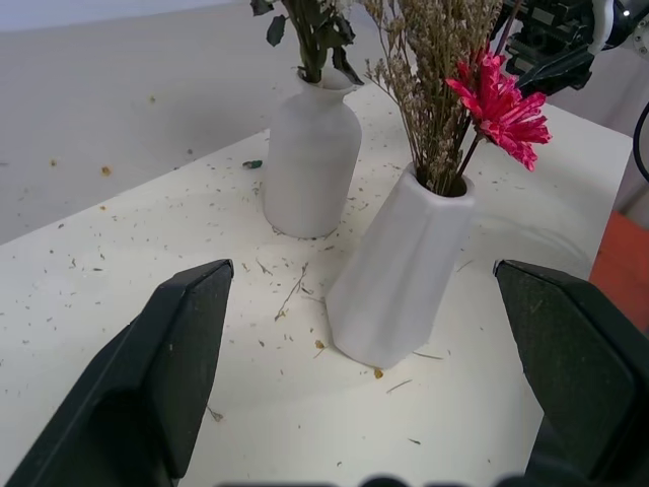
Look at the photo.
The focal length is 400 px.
From where this photo was taken, how far away is the surface at (353, 86) (cm)? Round it. Number only.
29
How much farther than the surface at (587, 364) is the surface at (332, 376) from the camera (cm)? Round it. Number only.
20
What depth would a depth sensor at the camera report for the surface at (57, 239) (cm)? Round it. Number only.
31
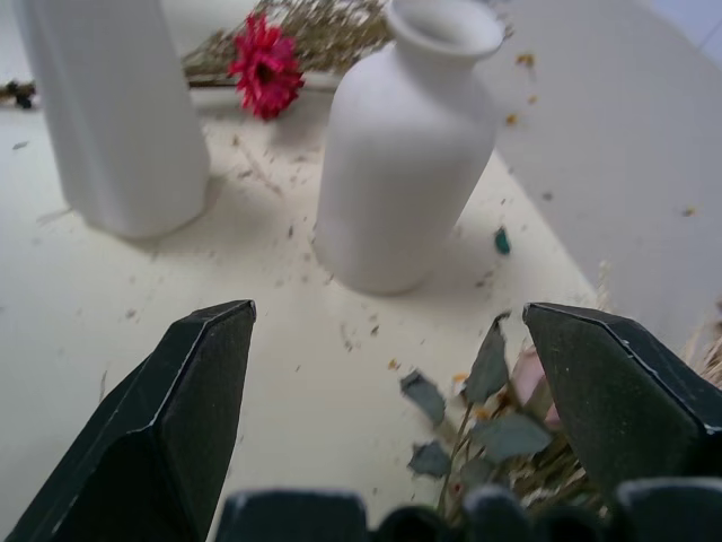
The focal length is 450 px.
From where this photo was taken, how far away is the surface at (403, 86) (cm)? Round it. Number only.
18
How much farther than the surface at (491, 367) is the surface at (518, 106) from the camera (cm)? Round it. Number only.
23
What depth would a depth sensor at the camera report for the surface at (252, 232) (cm)? Round it. Number only.
28
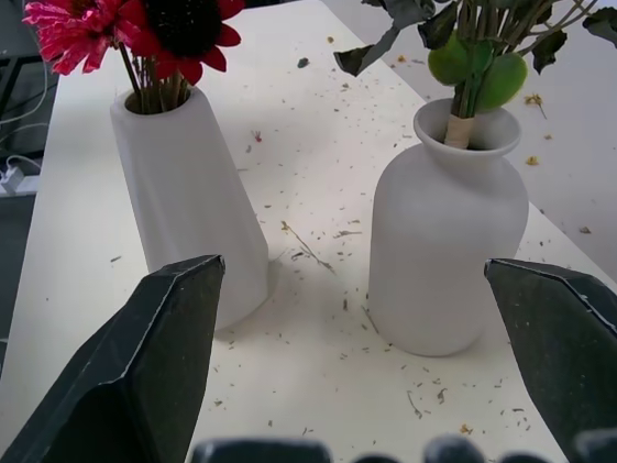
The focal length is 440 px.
From where this photo was taken, how far away is the surface at (31, 265) (cm)? Round it. Number only.
33
What depth would a depth sensor at the camera report for the surface at (598, 350) (cm)? Round it. Number only.
7
